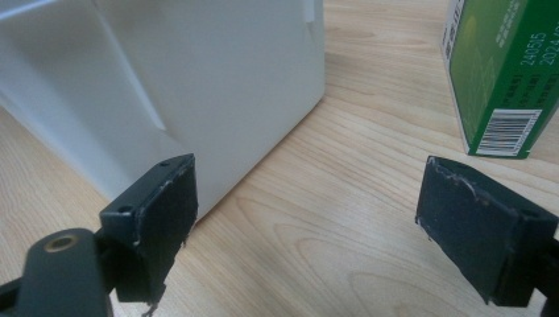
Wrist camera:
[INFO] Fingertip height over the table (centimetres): 4.6
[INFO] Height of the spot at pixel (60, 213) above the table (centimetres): 0.0
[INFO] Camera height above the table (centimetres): 13.1
